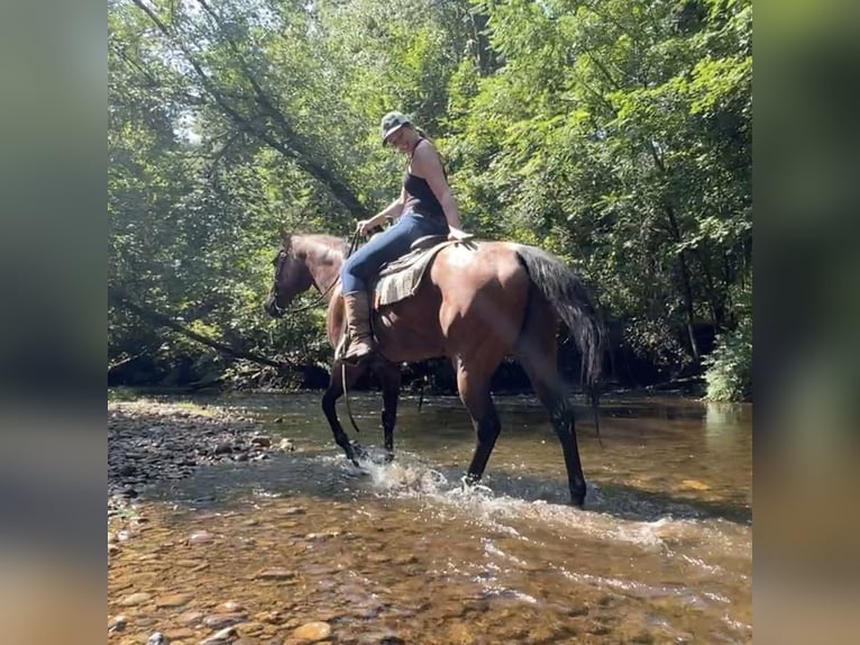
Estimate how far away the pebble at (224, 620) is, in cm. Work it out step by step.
Opposite edges: (204, 624), (244, 614)
Actual span: about 15.2 cm
Span in pixels = sqrt((244 - 204)^2 + (624 - 614)^2) = 41 px
Focal length: about 590 px
Distance from the camera = focal length * actual span / span in pixels = 590 * 15.2 / 41 = 218.7 cm
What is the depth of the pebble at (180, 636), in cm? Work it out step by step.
Opposite edges: (164, 634), (194, 633)
Actual span: about 10.6 cm
Span in pixels = sqrt((194 - 164)^2 + (634 - 633)^2) = 30 px
Distance from the camera = focal length * actual span / span in pixels = 590 * 10.6 / 30 = 208.5 cm
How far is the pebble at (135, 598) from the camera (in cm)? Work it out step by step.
Opposite edges: (119, 604), (151, 595)
Actual span: about 13.3 cm
Span in pixels = sqrt((151 - 119)^2 + (604 - 595)^2) = 33 px
Distance from the camera = focal length * actual span / span in pixels = 590 * 13.3 / 33 = 237.8 cm
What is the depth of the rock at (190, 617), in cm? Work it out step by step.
Opposite edges: (176, 619), (204, 616)
Actual span: about 10.5 cm
Span in pixels = sqrt((204 - 176)^2 + (619 - 616)^2) = 28 px
Distance from the camera = focal length * actual span / span in pixels = 590 * 10.5 / 28 = 221.2 cm
